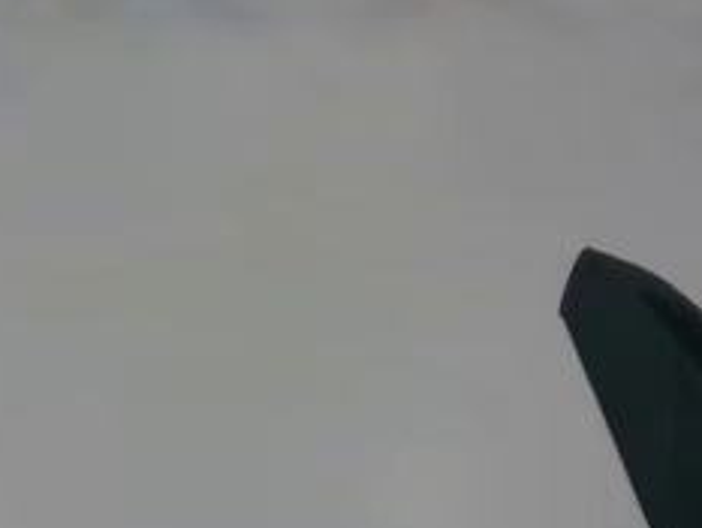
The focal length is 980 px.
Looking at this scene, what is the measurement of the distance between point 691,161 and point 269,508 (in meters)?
0.252

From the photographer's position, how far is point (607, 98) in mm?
468

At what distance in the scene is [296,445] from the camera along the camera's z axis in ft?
0.941

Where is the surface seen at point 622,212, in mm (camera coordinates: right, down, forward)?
(98, -18, 402)

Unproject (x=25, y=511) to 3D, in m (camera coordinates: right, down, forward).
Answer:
(-0.088, 0.068, 0.252)

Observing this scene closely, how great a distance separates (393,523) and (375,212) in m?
0.140

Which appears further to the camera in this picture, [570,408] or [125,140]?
[125,140]

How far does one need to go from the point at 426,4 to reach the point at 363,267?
0.695 ft

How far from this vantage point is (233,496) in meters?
0.269

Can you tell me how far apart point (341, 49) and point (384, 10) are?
0.156 ft

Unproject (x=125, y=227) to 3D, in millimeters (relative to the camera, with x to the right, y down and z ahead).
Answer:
(-82, -14, 351)

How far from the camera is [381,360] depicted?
0.320 meters

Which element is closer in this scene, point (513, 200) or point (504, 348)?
point (504, 348)

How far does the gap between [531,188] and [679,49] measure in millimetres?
151

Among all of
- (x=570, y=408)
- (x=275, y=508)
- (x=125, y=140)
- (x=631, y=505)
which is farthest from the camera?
(x=125, y=140)

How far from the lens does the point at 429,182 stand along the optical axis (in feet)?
1.308

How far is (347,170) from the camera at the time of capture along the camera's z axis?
398 millimetres

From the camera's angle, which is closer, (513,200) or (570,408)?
(570,408)

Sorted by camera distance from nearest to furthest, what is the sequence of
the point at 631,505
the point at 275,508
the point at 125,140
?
the point at 275,508, the point at 631,505, the point at 125,140

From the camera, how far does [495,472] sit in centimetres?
29.3

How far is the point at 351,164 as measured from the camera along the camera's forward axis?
1.320ft

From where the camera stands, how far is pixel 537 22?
51.6cm

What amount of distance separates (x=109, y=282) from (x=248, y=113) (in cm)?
12.3
